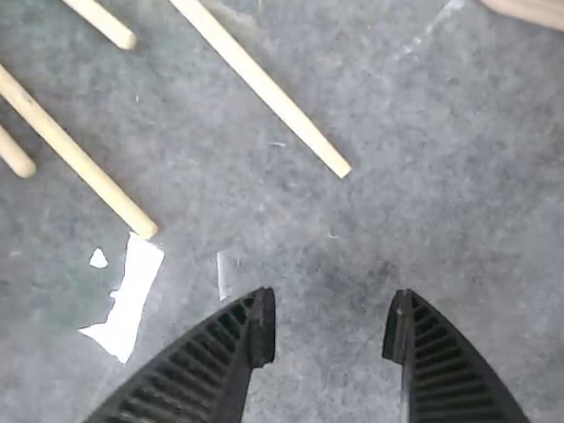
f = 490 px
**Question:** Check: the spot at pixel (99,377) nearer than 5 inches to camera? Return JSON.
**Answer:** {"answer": false}

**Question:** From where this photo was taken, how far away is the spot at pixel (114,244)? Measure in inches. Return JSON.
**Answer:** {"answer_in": 6.1}

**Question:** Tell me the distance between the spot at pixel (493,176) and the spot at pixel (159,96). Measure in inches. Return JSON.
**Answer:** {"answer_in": 3.9}

